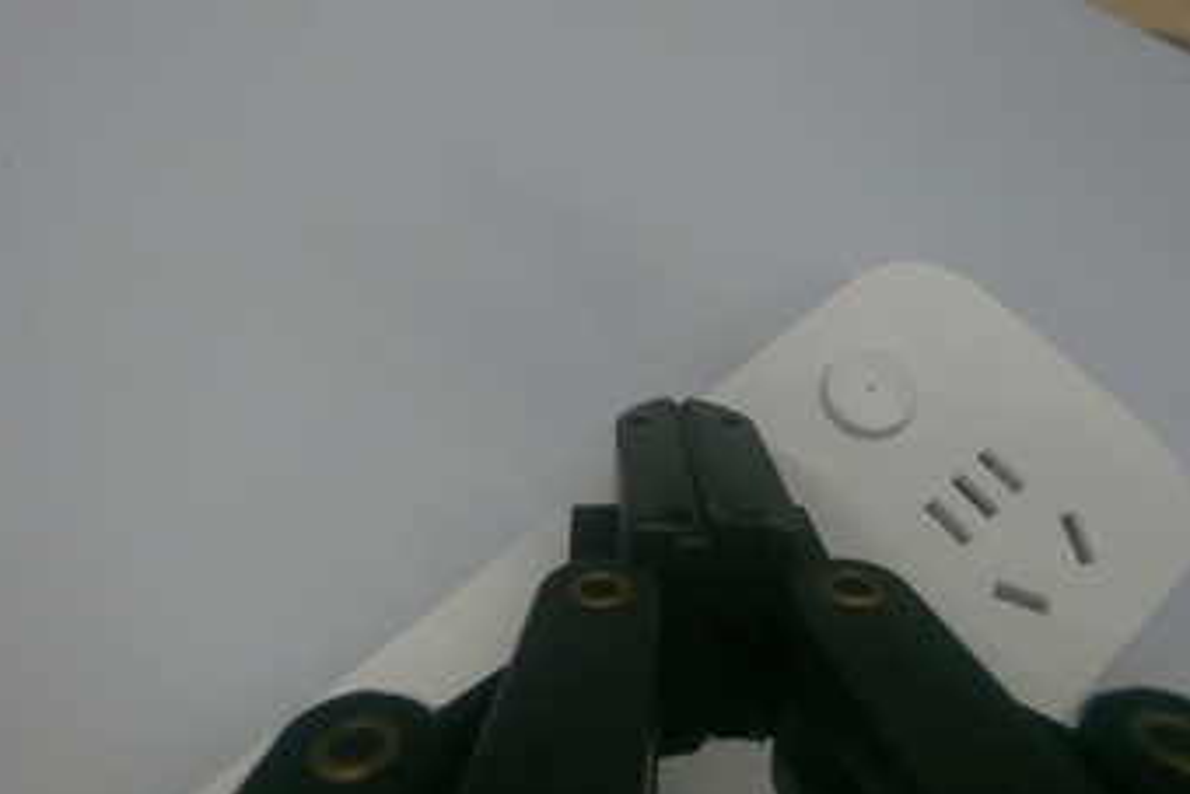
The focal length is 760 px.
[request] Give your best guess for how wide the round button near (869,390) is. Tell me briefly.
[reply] The round button near (869,390) is roughly 0.014 metres across.
